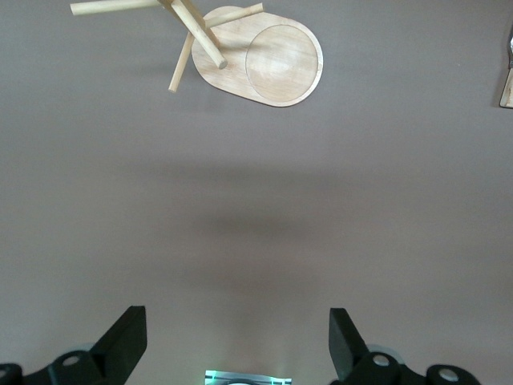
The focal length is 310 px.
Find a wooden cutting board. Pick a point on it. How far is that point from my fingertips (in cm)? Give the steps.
Where the fingertips would meet: pixel (239, 313), depth ~ 16.4 cm
Wooden cutting board: pixel (273, 54), depth ~ 50.8 cm
Ahead = object depth - fingertip depth = 50.8 - 16.4 = 34.4 cm
Right of the fingertips ~ 3.4 cm
Down from the fingertips ~ -29.5 cm
Distance = sqrt(ahead**2 + right**2 + down**2) = sqrt(34.4**2 + 3.4**2 + (-29.5)**2) = 45.4 cm
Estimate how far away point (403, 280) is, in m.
0.620
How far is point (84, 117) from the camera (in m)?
0.545
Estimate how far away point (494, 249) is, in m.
0.597
